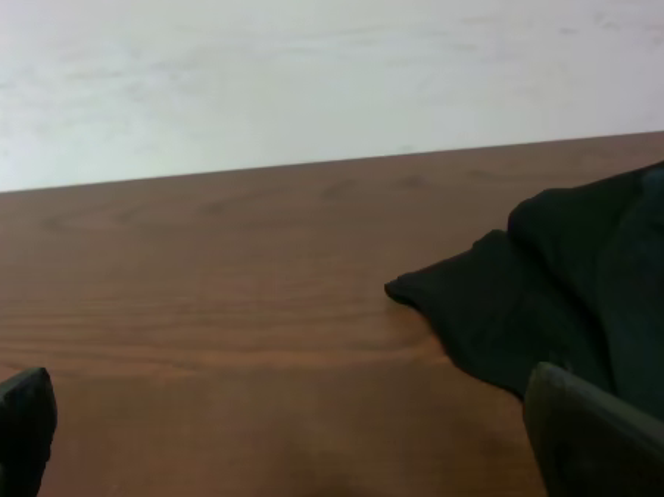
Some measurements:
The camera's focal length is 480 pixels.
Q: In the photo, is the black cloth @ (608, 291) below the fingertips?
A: No.
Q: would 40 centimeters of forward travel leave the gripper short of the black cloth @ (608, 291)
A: No.
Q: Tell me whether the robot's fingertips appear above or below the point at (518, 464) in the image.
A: Above.
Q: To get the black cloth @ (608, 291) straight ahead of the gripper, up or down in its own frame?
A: Down.
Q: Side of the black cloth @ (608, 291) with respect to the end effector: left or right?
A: Right.
